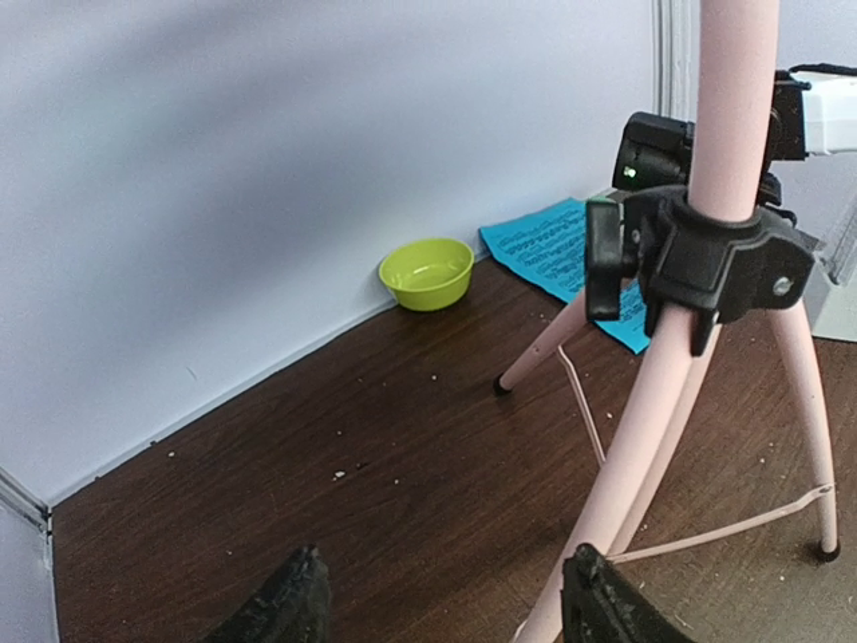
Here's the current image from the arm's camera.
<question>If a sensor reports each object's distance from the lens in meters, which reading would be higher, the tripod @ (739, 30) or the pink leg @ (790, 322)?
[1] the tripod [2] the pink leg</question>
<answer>2</answer>
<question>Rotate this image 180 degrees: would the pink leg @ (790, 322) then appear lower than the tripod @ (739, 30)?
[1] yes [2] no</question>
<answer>2</answer>
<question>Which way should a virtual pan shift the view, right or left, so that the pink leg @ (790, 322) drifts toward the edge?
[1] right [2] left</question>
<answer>2</answer>
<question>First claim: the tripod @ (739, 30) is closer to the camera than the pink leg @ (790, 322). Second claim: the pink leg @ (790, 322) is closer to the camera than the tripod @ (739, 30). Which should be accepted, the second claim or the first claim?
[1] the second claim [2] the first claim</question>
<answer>2</answer>
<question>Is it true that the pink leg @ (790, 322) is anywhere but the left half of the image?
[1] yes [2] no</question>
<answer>1</answer>
